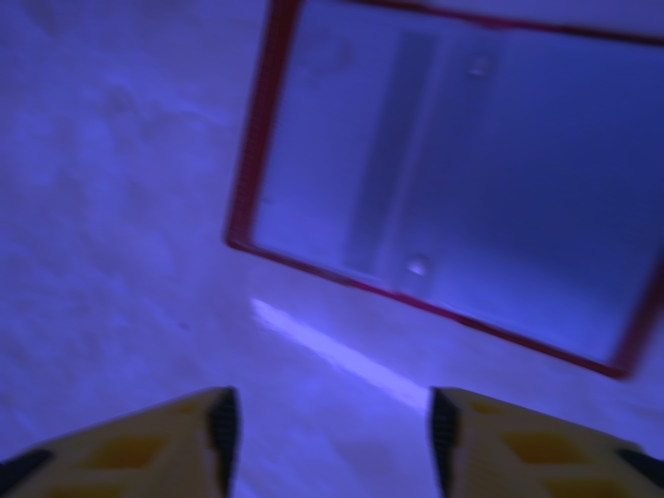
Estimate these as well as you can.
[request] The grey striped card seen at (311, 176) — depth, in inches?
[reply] 6.2 in
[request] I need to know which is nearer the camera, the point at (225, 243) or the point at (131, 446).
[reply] the point at (131, 446)
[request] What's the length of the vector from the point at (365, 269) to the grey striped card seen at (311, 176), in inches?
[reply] 1.6 in
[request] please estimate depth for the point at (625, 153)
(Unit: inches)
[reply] 4.8 in
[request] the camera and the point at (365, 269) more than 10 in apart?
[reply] no
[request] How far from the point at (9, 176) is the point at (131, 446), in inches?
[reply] 8.8 in
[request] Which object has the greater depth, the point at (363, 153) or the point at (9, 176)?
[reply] the point at (9, 176)
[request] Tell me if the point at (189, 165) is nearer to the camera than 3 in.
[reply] no
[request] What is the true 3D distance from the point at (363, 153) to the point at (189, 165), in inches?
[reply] 3.3 in
